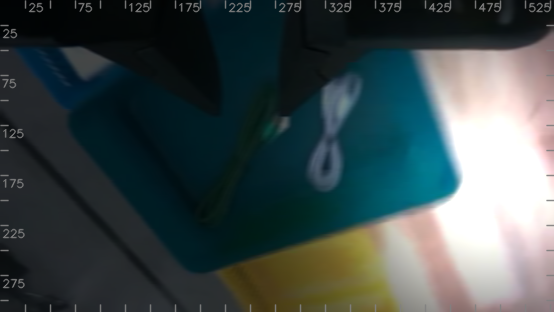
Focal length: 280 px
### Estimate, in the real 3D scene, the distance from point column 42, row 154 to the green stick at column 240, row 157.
Somewhere around 66.2 inches.

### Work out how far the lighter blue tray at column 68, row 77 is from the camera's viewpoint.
9.2 inches or so.

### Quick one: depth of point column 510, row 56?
8.1 inches or so.

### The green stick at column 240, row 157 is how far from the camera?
About 11.0 inches from the camera.

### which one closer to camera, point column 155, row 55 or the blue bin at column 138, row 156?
Going with point column 155, row 55.

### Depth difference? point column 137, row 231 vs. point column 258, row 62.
Point column 137, row 231 sits 53.7 inches further back.

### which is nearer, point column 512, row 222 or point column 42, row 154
That's point column 512, row 222.

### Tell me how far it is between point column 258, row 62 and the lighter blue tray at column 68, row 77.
It comes to 6.3 inches.

